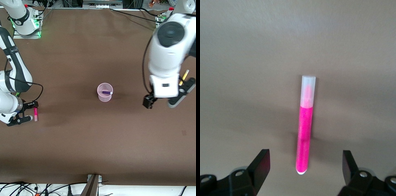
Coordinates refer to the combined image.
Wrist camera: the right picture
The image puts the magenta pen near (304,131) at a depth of 19.5 cm.
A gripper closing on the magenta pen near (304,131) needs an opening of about 1.6 cm.
